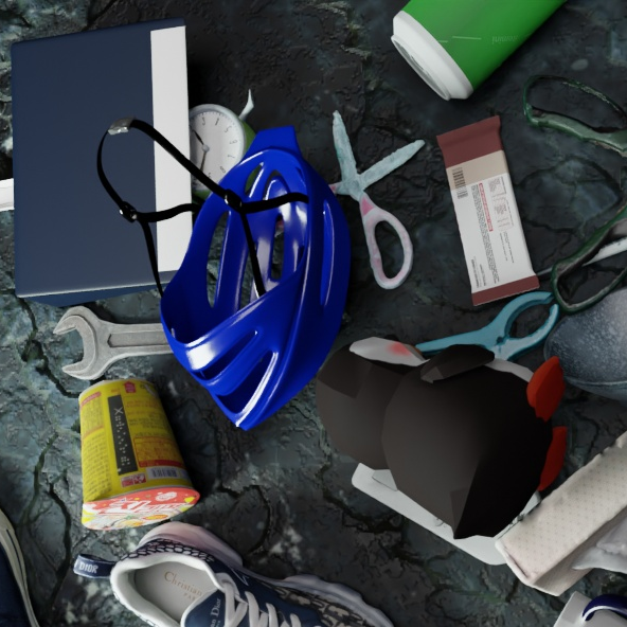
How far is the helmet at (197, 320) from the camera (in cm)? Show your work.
Edges: (120, 119), (250, 429)
Actual size across the view ≈ 26.0 cm
Size in the image = √((250 − 120)² + (429 − 119)²) = 336 px
Focal length ≈ 970 px
Depth = focal length × actual size ÷ size in the image = 970 × 26.0 ÷ 336 = 75.1 cm
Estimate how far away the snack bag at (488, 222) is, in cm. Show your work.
Edges: (466, 125), (506, 297)
Actual size across the view ≈ 14.6 cm
Size in the image = √((506 − 466)² + (297 − 125)²) = 177 px
Depth = focal length × actual size ÷ size in the image = 970 × 14.6 ÷ 177 = 80.0 cm
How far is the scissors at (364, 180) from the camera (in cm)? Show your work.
Edges: (335, 111), (391, 289)
Actual size across the view ≈ 16.3 cm
Size in the image = √((391 − 335)² + (289 − 111)²) = 187 px
Depth = focal length × actual size ÷ size in the image = 970 × 16.3 ÷ 187 = 84.6 cm
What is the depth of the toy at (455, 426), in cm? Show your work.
Edges: (324, 428), (564, 428)
Actual size across the view ≈ 17.9 cm
Size in the image = 564 − 324 = 240 px
Depth = focal length × actual size ÷ size in the image = 970 × 17.9 ÷ 240 = 72.3 cm
